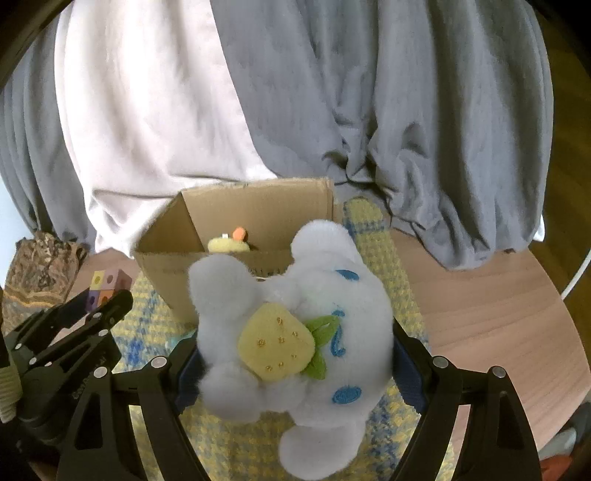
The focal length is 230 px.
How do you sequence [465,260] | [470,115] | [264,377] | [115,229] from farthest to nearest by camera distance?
[115,229] → [465,260] → [470,115] → [264,377]

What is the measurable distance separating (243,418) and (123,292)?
0.14 meters

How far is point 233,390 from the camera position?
64 mm

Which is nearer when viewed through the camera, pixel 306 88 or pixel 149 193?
pixel 306 88

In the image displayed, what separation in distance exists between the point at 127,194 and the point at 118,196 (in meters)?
0.02

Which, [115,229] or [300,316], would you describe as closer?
[300,316]

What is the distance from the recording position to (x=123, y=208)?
39.6 centimetres

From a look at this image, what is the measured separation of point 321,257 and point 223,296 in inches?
2.05

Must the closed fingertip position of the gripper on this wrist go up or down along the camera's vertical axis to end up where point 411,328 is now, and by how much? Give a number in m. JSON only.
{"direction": "down", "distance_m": 0.067}

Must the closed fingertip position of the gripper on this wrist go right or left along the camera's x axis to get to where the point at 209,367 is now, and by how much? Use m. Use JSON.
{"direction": "left", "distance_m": 0.035}

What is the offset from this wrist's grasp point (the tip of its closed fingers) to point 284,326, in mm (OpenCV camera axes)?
(-6, -12, -55)

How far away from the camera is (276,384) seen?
0.07 m

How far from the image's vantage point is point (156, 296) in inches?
14.01

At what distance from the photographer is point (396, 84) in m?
0.26

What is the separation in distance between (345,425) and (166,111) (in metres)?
0.49

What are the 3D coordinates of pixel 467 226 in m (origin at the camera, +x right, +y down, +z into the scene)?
(0.325, -0.054, 0.351)

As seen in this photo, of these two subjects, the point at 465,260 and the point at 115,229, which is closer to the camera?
the point at 465,260

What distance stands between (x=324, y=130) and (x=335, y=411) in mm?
405

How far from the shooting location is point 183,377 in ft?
0.21

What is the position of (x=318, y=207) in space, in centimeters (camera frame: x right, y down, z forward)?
(2.7, -6.8, 32.3)

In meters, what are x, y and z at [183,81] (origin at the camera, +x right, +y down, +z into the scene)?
(-0.208, -0.310, 0.280)

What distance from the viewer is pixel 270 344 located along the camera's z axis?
0.07 m

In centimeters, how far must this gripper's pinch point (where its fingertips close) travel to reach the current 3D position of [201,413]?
21.7

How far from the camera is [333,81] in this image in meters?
0.31

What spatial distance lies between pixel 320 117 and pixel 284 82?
91 mm

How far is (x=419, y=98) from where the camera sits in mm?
277

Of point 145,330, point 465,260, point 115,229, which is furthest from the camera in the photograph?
point 115,229
